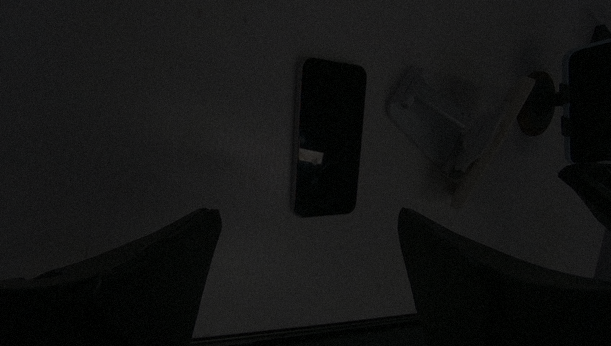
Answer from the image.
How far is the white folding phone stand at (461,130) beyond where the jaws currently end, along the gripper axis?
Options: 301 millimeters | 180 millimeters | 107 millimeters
180 millimeters
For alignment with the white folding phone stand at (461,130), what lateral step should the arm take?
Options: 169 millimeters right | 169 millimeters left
169 millimeters right
